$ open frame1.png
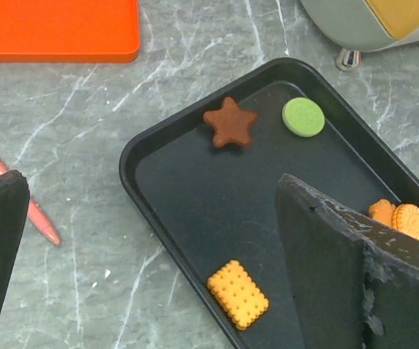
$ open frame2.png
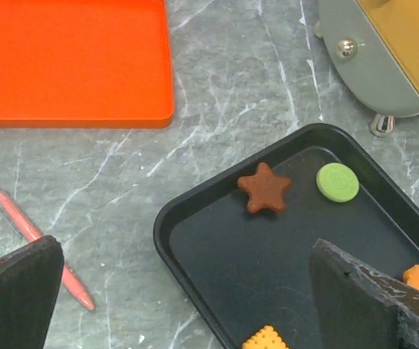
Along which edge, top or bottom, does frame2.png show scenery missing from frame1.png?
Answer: top
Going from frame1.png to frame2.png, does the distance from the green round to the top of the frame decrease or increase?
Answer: increase
